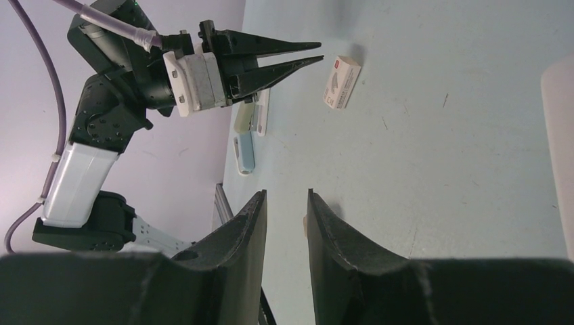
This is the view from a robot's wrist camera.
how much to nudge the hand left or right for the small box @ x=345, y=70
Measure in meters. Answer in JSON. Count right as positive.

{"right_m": 0.063}

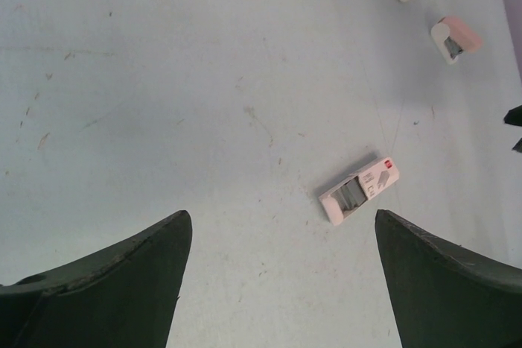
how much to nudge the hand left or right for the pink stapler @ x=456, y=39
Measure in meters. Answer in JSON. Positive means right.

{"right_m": 0.244}

